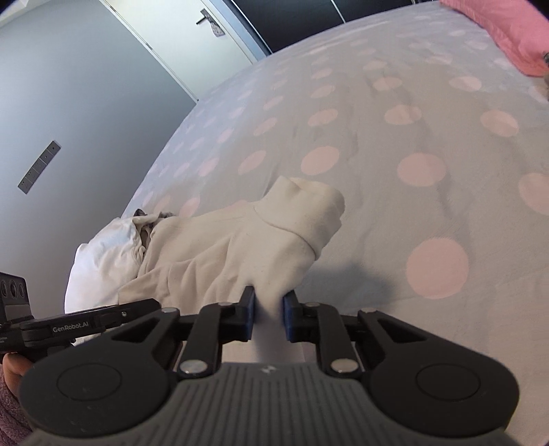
Prompt: How much distance separates the camera from the point at (316,62)?
A. 20.5 in B. 29.3 in C. 41.9 in D. 14.3 in
Response: B

Prompt: camera to the point at (384,396) distance pls
A. 6.6 in B. 1.8 in C. 3.4 in
Response: B

Prompt: please estimate depth for the point at (179,90)
A. 79.4 in B. 144.0 in C. 24.1 in D. 43.7 in
Response: A

Prompt: Give me the range from the camera to the point at (324,84).
A. 40.1 in B. 23.8 in
Response: B

Prompt: Range to the point at (387,272)?
A. 16.7 in B. 10.1 in
Response: B

